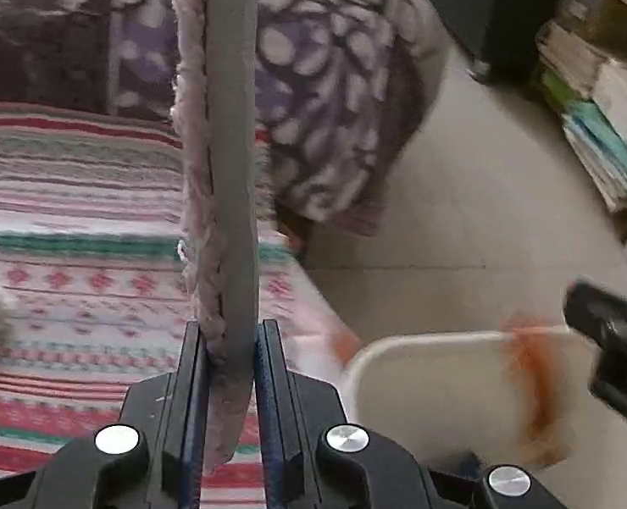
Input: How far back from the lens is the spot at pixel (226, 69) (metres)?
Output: I'd estimate 0.075 metres.
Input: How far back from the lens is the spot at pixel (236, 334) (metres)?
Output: I'd estimate 0.101 metres.
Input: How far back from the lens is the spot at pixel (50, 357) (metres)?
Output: I'd estimate 0.274 metres.
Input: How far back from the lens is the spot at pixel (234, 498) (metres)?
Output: I'd estimate 0.241 metres.
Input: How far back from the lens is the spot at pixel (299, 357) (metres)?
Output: I'd estimate 0.305 metres.
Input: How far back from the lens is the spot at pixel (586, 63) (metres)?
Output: I'd estimate 0.908 metres.
